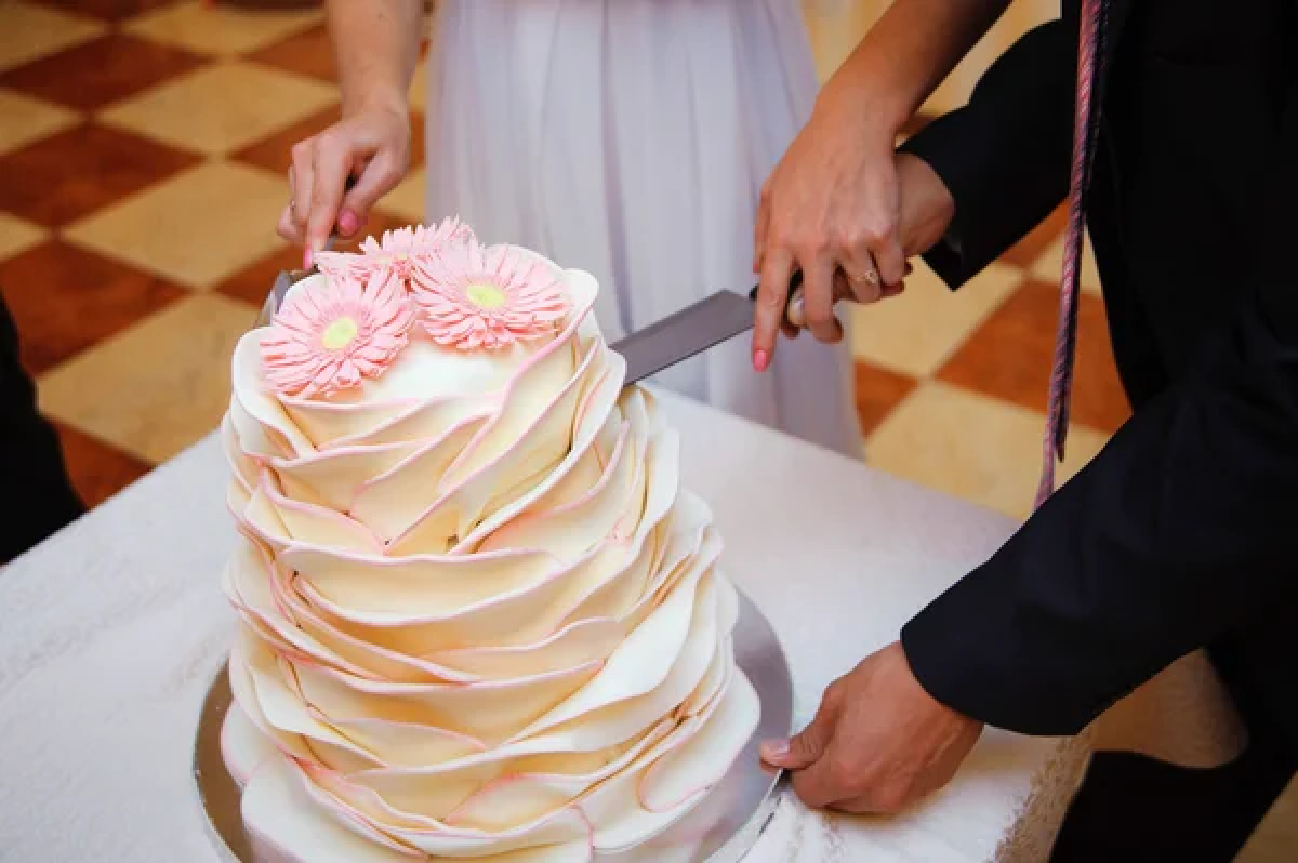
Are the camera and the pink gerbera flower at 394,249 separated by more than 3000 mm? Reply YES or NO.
NO
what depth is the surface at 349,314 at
about 100.3 cm
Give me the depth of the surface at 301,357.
about 99.1 cm
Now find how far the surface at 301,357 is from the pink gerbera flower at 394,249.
about 10.7 cm
